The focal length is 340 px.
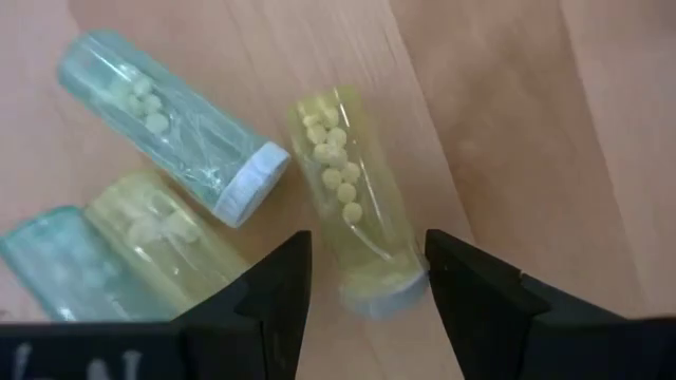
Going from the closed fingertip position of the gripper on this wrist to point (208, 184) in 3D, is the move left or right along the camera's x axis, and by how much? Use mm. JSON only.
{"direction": "left", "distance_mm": 43}

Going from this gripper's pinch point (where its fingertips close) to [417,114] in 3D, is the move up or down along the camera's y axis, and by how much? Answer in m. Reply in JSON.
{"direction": "up", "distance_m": 0.041}

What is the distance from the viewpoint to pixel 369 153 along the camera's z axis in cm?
10.1

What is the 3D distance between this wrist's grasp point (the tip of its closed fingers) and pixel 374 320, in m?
0.024

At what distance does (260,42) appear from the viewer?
0.101 m

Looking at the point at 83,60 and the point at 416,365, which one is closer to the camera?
the point at 83,60

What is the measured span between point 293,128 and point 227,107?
0.069ft

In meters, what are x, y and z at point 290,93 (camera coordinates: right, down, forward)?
(-0.014, -0.029, 0.103)

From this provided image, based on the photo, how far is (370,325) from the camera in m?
0.111

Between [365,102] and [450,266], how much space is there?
0.052m

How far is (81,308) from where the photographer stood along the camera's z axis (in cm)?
9.8

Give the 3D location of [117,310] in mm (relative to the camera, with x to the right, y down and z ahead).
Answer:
(-65, 36, 100)

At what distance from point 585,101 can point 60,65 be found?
15.2 cm

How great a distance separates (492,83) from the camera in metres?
0.102

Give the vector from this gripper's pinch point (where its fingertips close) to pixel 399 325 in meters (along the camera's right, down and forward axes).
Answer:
(0.010, 0.026, 0.002)

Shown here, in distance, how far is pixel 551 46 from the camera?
100 mm

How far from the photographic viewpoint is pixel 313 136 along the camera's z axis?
0.325 ft

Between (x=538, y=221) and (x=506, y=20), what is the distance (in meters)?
0.061

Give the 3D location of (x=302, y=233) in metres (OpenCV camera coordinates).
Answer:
(-0.010, 0.013, 0.102)

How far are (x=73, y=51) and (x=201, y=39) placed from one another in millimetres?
34

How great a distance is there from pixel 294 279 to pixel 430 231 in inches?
1.82

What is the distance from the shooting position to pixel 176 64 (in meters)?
0.102

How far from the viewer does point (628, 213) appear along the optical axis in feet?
0.347
